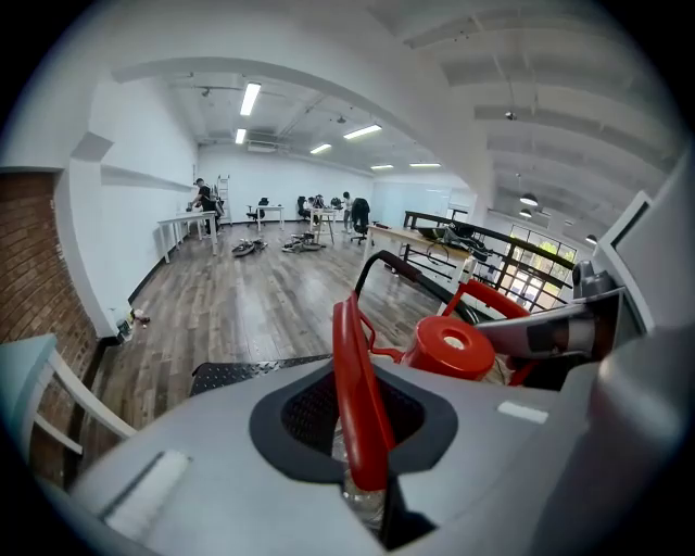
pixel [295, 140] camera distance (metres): 4.65
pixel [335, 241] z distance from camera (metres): 4.07
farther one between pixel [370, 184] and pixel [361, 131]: pixel [370, 184]
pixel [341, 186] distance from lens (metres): 6.58
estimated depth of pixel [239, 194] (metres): 4.88
